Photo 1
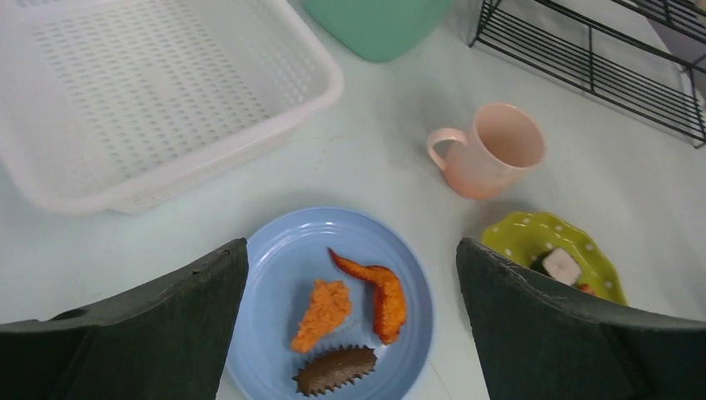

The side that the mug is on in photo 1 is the right.
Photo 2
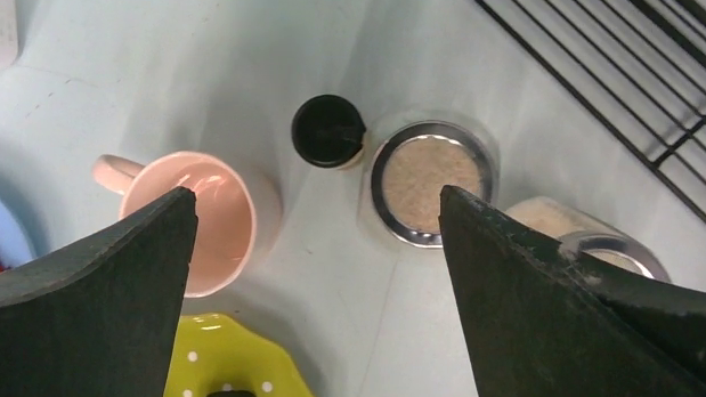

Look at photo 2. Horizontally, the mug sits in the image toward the left.
